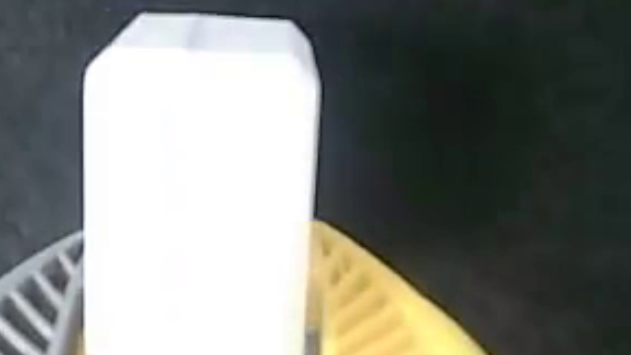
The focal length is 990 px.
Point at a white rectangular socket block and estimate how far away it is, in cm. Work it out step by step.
Position in the image: (198, 136)
Edge pixels: (84, 284), (305, 284)
Size in pixels = 305 - 84 = 221 px
Real size ≈ 2.3 cm
Depth = focal length × real size / size in pixels = 990 × 2.3 / 221 = 10.3 cm
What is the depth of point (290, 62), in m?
0.099
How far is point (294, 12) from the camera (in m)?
0.123
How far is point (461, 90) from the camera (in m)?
0.122
